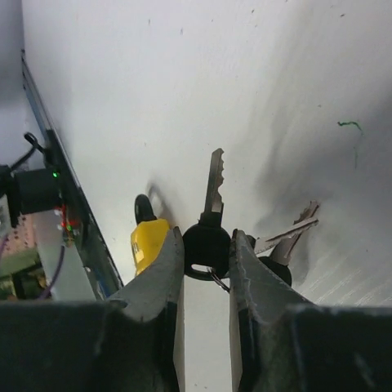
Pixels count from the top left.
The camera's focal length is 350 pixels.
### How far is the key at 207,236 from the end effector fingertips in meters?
about 0.008 m

